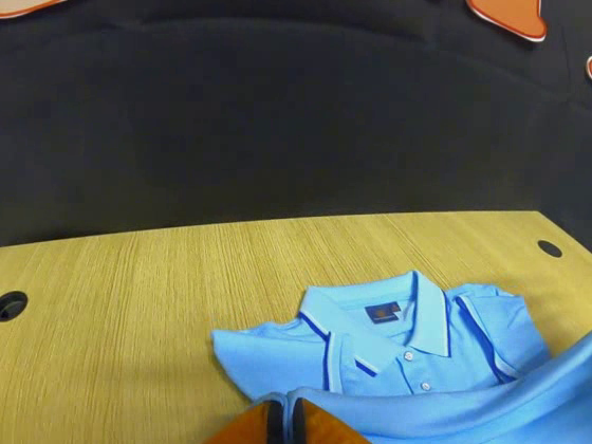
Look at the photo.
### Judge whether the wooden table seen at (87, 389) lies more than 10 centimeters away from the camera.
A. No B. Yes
B

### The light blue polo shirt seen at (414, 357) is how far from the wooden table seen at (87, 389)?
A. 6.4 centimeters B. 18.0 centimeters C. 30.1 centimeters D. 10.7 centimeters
C

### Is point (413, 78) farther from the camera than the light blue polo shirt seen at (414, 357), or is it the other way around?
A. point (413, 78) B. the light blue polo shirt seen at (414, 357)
A

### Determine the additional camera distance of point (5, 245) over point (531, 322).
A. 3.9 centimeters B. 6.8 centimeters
B

